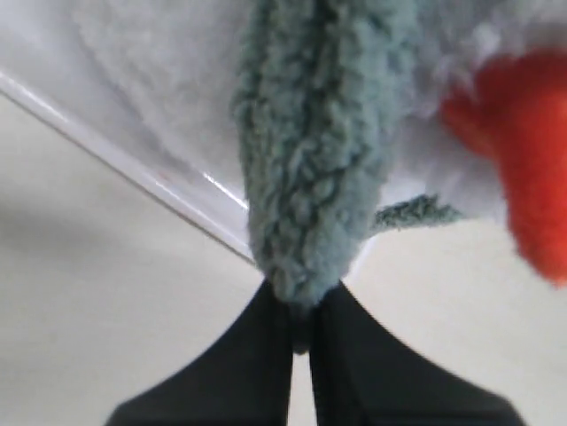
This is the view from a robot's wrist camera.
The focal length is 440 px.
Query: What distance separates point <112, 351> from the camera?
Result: 18.7 centimetres
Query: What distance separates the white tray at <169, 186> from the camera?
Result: 18.7 centimetres
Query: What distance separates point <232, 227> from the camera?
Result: 20.8 centimetres
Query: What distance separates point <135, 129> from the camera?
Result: 17.9 centimetres
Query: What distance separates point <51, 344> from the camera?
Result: 17.3 centimetres
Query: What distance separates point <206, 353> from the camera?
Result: 7.4 centimetres
